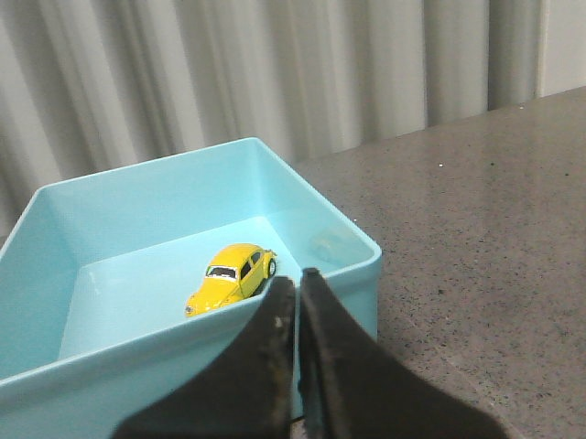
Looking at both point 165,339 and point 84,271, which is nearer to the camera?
point 165,339

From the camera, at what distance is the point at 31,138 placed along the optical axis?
0.619 metres

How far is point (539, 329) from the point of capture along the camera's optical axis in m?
0.335

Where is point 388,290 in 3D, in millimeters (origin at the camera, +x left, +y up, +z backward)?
(-84, -79, -402)

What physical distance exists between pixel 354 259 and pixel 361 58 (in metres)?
0.518

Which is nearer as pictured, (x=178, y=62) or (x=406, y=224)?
(x=406, y=224)

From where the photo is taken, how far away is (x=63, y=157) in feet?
2.084

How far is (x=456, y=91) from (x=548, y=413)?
666mm

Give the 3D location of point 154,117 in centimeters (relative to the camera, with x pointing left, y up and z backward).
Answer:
(20.6, 12.4, -67.0)

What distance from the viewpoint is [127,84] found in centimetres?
62.5

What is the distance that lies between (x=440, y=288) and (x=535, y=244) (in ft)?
0.384

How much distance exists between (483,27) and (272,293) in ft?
2.680

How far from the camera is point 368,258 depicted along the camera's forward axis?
0.908 ft

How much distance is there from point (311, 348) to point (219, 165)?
0.452 m

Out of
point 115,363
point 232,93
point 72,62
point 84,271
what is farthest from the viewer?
point 232,93

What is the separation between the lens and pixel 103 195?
49.0cm

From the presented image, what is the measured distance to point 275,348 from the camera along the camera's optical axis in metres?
0.076

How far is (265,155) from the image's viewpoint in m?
0.485

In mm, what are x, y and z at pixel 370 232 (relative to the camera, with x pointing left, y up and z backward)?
(-85, -35, -502)

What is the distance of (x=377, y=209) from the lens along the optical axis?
55.1 cm

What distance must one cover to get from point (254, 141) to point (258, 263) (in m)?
0.169

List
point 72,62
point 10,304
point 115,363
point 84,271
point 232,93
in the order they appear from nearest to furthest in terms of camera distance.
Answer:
point 115,363, point 10,304, point 84,271, point 72,62, point 232,93

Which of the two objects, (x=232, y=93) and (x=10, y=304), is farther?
(x=232, y=93)
